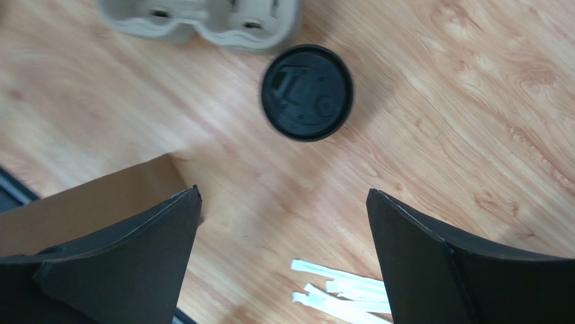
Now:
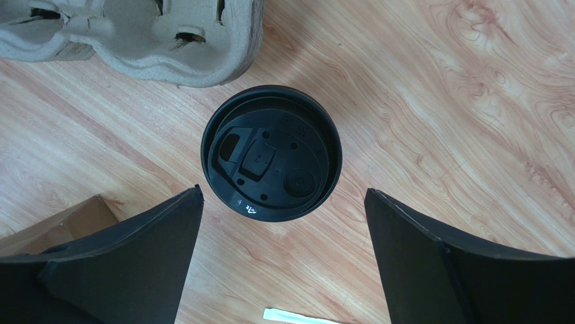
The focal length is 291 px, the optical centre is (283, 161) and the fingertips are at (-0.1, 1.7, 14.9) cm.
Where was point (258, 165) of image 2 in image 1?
[297, 95]
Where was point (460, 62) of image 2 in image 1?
[444, 45]
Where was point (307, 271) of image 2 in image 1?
[329, 223]
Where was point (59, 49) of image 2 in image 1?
[173, 29]
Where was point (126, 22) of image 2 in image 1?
[215, 12]
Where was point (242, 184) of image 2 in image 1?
[286, 108]
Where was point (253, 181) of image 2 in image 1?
[293, 105]
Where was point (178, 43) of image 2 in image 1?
[244, 28]
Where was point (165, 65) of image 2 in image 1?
[239, 35]
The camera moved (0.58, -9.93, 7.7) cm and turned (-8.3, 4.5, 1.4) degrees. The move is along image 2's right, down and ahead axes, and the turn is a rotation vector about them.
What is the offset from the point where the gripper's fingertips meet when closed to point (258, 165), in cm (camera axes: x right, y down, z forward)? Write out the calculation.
Same point in image 1: (297, 95)
Lens distortion: small
With the camera's turn undone = (297, 95) rotated by (8.3, -4.5, -1.4) degrees = (272, 49)
Parallax in y = 49 − 165 = -116 px
Pixels from centre = 49 − 161 = -112 px
Depth = (focal length × move down − pixels from centre × move ahead) / parallax = (291 × (-9.93) − (-112) × 7.7) / (-116) = (-2889.63 − (-862.4)) / (-116) = -2027.23 / (-116) = 17.5 cm
Right of the camera = (x − centre x) × depth / focal length = (258 − 283) × 17.5 / 291 = -1.5 cm
Down from the camera = (y − centre y) × depth / focal length = (165 − 161) × 17.5 / 291 = 0.2 cm
Offset = (right, down, depth) − fingertips = (-1.5, 0.2, 17.5) − (-0.1, 1.7, 14.9) = (-1.4, -1.5, 2.6) cm
Between the fingers? no
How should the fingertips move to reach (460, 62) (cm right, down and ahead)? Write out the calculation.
Same point in image 1: (444, 45)
Lens distortion: small
With the camera's turn undone = (444, 45) rotated by (8.3, -4.5, -1.4) degrees = (422, -5)
Parallax in y = -5 − 62 = -67 px
Pixels from centre = -5 − 161 = -166 px
Depth = (focal length × move down − pixels from centre × move ahead) / parallax = (291 × (-9.93) − (-166) × 7.7) / (-67) = (-2889.63 − (-1278.2)) / (-67) = -1611.43 / (-67) = 24.1 cm
Right of the camera ≈ 14.9 cm
Down from the camera ≈ -8.2 cm
Offset = (right, down, depth) − fingertips = (14.9, -8.2, 24.1) − (-0.1, 1.7, 14.9) = (15.0, -9.9, 9.2) cm
Between the fingers? no
